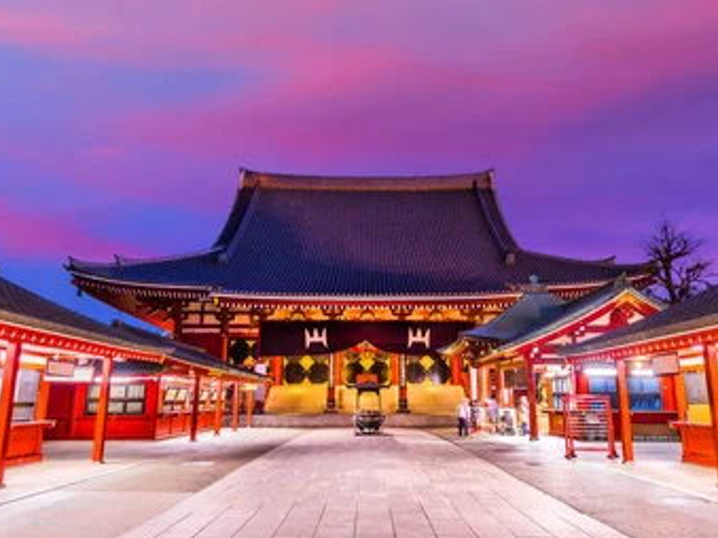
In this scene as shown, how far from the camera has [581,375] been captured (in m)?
17.0

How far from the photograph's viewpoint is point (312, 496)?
27.5 feet

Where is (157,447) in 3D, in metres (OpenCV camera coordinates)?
(-6.24, 5.56, 16.62)

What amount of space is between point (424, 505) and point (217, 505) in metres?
3.02

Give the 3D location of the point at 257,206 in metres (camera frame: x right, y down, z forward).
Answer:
(-6.86, -4.22, 35.66)

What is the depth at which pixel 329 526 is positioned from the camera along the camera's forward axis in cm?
648

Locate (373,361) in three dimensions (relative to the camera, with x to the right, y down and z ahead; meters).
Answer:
(0.84, 5.05, 28.87)

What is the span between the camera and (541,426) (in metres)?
20.9

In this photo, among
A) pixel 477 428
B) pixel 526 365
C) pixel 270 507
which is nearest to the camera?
pixel 270 507

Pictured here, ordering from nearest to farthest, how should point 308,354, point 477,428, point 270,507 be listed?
point 270,507 < point 477,428 < point 308,354

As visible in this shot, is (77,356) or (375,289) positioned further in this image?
(375,289)

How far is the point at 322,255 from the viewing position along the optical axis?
31923 mm

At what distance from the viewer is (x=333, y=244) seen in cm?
3289

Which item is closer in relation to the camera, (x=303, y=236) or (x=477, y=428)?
(x=477, y=428)

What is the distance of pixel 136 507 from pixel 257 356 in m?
20.4

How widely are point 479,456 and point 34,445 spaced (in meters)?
11.0

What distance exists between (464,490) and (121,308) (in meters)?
24.1

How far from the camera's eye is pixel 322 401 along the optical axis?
93.4 feet

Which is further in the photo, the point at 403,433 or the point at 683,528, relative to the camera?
the point at 403,433

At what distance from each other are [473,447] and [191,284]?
1542cm

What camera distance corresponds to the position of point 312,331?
2722 cm

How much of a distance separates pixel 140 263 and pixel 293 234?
962 centimetres

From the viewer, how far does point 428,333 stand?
27574mm
